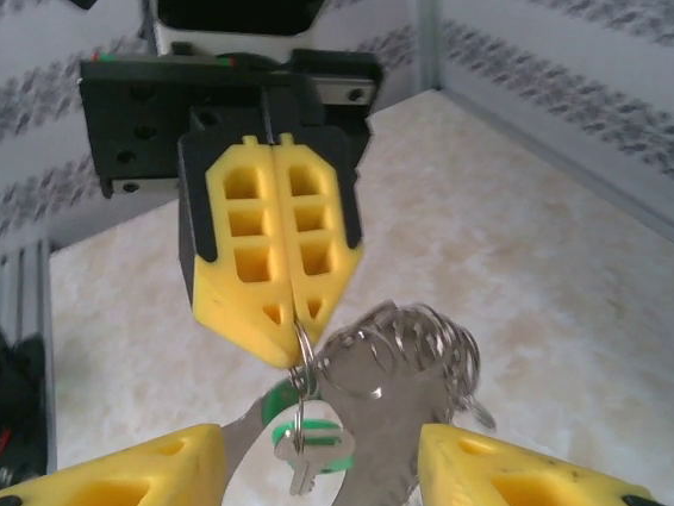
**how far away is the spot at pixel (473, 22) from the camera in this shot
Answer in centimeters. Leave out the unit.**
74.8

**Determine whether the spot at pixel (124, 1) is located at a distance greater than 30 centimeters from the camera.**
Yes.

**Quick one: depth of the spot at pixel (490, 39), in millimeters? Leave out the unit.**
729

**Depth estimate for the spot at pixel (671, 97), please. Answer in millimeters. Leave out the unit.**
518

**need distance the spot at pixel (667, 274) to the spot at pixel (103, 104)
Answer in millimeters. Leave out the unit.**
566

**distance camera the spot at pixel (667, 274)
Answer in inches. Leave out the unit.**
20.0

